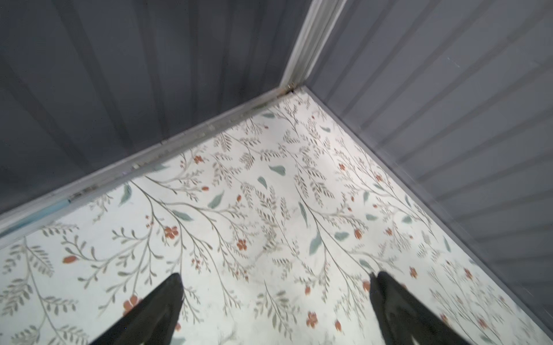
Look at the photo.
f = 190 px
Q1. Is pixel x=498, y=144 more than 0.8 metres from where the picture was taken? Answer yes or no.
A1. no

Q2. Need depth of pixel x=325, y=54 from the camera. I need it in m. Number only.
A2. 0.453

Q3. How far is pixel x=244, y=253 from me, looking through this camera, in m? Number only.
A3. 0.262

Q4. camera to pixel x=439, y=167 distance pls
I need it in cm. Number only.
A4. 40.8

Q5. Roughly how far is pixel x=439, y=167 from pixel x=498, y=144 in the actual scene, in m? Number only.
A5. 0.091

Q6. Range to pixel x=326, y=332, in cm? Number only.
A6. 25.2

